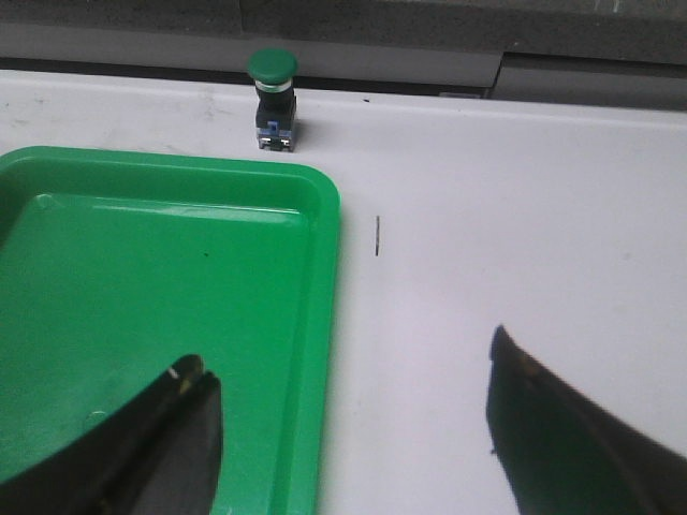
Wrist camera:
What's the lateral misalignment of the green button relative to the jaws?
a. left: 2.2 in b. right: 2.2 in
a
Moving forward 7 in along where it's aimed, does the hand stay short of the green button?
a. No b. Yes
b
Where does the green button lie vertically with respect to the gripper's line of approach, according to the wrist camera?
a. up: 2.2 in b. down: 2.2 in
a
